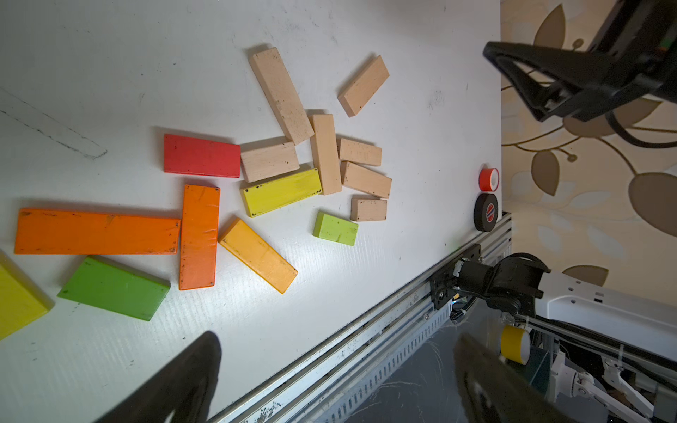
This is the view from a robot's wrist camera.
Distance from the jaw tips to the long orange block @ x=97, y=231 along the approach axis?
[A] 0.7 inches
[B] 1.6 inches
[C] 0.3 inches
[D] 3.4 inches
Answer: D
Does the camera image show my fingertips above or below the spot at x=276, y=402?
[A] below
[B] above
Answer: B
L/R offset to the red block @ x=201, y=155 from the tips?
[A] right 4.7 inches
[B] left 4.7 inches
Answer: B
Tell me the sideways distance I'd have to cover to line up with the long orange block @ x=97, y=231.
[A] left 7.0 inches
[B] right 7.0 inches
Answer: A
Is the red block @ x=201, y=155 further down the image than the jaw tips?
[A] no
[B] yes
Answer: A
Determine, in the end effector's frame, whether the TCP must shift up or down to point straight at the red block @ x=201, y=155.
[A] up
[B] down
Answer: A
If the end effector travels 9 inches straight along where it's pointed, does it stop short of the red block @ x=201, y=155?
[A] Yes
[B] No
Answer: B
